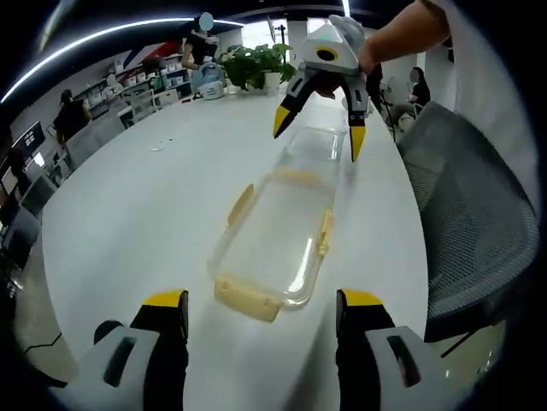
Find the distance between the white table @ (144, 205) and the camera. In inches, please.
10.0in.

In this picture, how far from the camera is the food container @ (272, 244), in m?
0.197m.

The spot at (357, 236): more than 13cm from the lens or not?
Yes.

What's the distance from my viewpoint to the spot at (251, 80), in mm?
700mm.

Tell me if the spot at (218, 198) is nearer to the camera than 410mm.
Yes.

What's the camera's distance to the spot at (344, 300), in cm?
9.2cm.

